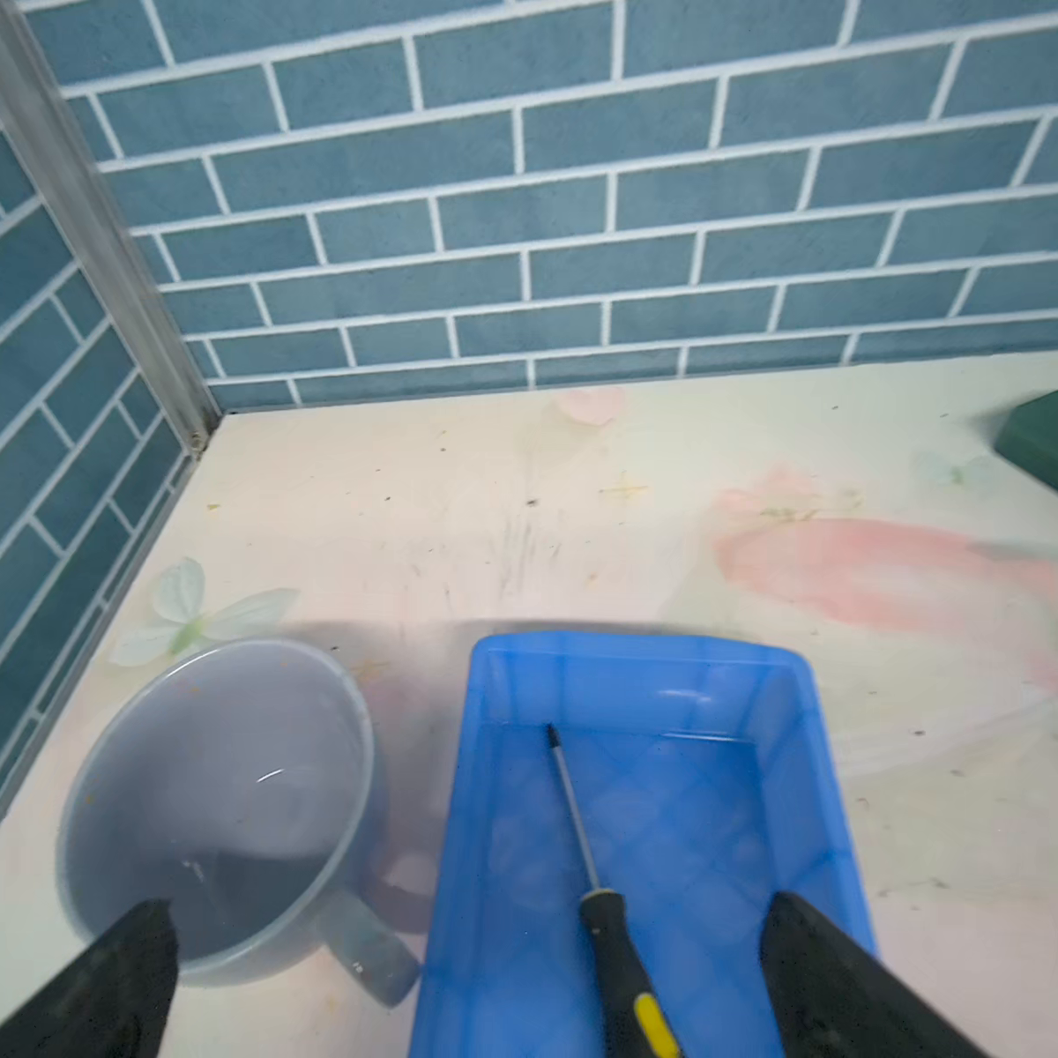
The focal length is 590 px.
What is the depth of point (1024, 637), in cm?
28.6
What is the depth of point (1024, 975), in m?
0.207
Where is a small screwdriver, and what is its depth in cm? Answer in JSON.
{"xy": [635, 1023], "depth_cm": 19.6}
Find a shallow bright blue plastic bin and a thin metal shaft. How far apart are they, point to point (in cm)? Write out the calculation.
Shallow bright blue plastic bin: at (688, 718), depth ≈ 26.9 cm
Thin metal shaft: at (547, 725), depth ≈ 28.7 cm
Offset in the image plane ≈ 6.2 cm
Depth offset = 28.7 − 26.9 = 1.8 cm
Total distance = √(offset in the image plane² + depth offset²) = √(6.2² + 1.8²) = 6.5 cm
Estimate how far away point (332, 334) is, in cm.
49.9
